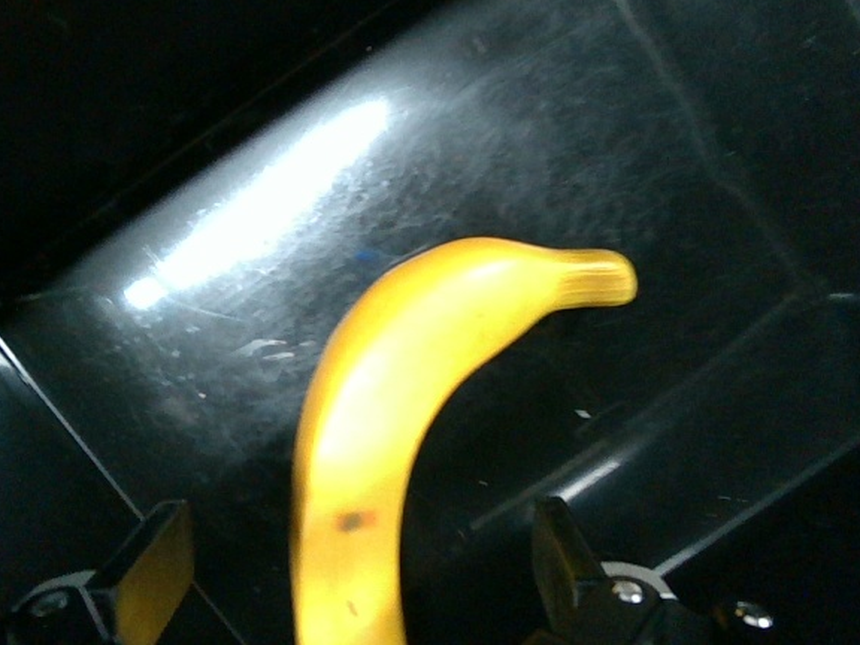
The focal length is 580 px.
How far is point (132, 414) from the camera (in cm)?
19.5
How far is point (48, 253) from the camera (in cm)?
18.6
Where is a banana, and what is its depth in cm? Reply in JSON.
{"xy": [454, 305], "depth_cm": 16.2}
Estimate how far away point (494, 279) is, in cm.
16.4
